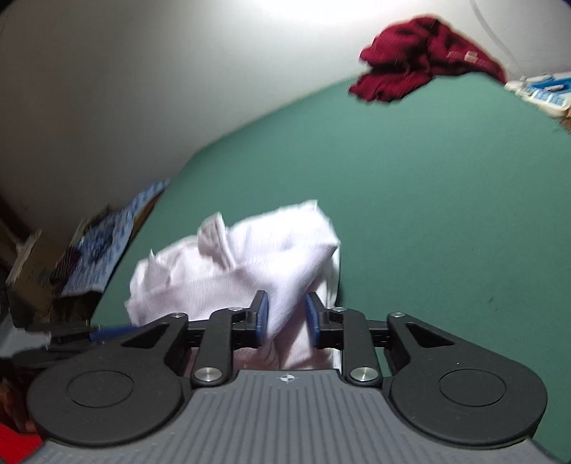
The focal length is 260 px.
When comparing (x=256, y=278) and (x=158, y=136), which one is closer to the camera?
(x=256, y=278)

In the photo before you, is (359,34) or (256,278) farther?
(359,34)

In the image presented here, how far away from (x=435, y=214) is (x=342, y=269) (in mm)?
93

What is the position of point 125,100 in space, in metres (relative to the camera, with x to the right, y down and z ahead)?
(-0.547, -0.449, 0.688)

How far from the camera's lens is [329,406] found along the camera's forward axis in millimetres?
46

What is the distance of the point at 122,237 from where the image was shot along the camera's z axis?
0.647 metres

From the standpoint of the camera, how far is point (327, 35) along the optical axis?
53.4 centimetres

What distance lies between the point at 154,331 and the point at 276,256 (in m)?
0.097

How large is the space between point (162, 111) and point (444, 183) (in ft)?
2.702

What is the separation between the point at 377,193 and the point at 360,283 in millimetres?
104

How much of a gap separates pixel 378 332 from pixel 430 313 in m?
0.092

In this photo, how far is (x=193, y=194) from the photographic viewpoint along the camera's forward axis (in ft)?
1.732

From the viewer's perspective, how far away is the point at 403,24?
1.140 ft

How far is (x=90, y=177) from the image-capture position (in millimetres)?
925

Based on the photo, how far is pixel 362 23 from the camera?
19.41 inches

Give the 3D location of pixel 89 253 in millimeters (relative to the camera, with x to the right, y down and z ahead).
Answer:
(-745, 70, 788)

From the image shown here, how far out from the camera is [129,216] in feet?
2.322

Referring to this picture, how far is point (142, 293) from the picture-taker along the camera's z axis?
0.226m

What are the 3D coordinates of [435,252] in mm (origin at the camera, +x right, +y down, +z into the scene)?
(112, 13, 180)

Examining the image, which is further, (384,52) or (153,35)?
(153,35)

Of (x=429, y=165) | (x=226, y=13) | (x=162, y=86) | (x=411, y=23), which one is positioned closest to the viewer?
(x=429, y=165)

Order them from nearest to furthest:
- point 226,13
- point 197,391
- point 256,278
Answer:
point 197,391 → point 256,278 → point 226,13

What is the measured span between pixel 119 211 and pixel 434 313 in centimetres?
111.5
